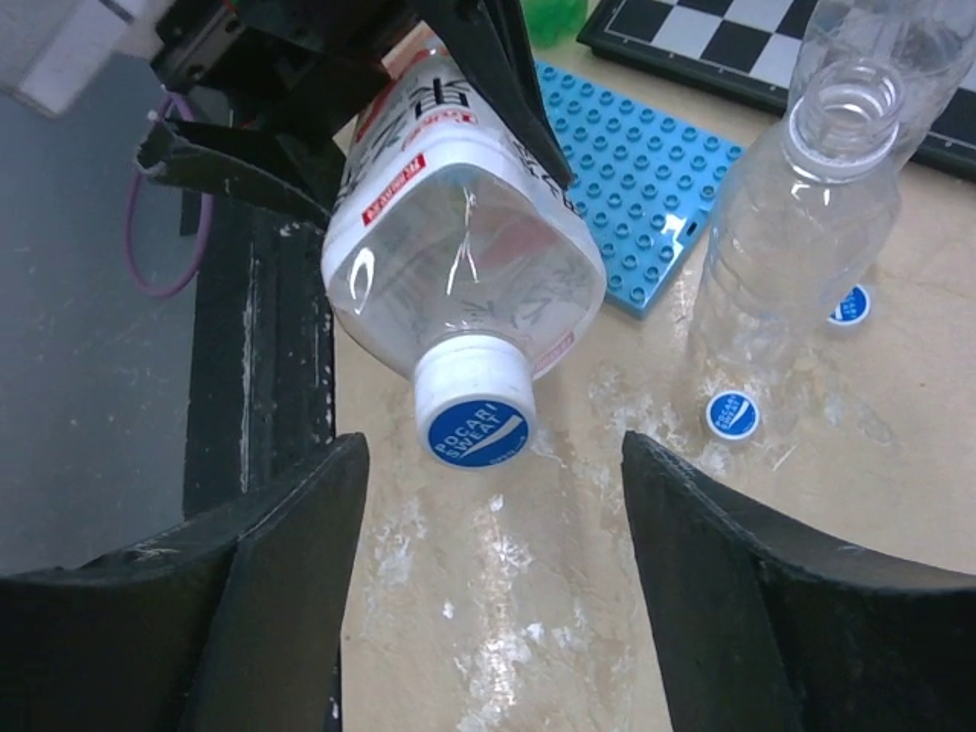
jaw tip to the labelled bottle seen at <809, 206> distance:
138 millimetres
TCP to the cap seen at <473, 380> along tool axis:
6 millimetres
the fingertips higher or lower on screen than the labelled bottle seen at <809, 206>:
lower
